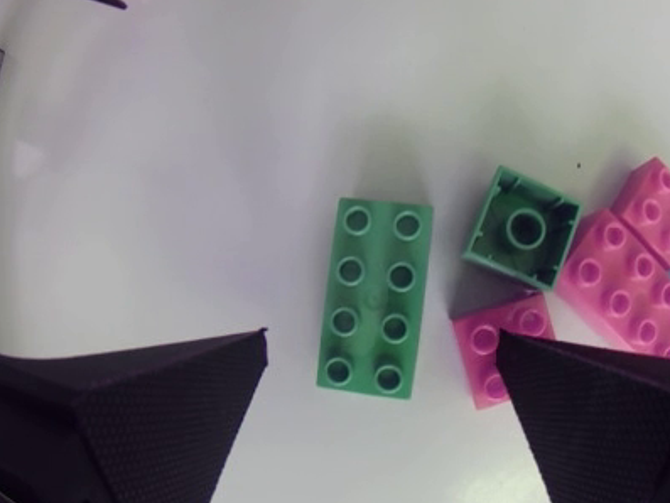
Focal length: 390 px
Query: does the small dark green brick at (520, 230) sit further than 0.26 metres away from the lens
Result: no
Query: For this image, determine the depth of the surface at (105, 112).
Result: 0.18 metres
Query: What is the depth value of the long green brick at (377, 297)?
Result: 0.12 metres
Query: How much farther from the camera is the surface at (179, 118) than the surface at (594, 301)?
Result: 0.07 metres
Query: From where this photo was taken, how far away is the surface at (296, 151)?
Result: 0.15 metres
